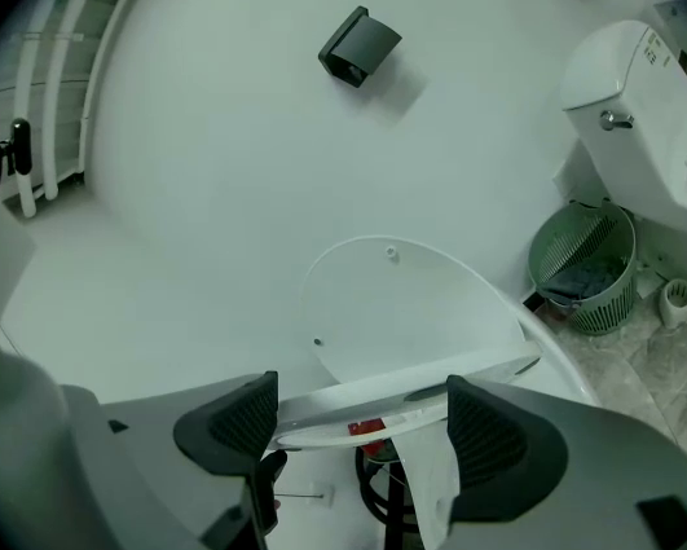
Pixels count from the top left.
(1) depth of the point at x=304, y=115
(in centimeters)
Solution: 47.9 cm
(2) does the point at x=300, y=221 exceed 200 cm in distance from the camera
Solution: nope
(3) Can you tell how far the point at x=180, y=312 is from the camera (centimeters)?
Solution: 76.1 cm
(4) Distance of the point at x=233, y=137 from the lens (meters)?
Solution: 0.535 m
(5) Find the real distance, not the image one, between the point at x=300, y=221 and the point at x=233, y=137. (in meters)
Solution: 0.371 m
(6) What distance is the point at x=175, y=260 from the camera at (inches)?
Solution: 33.6 in
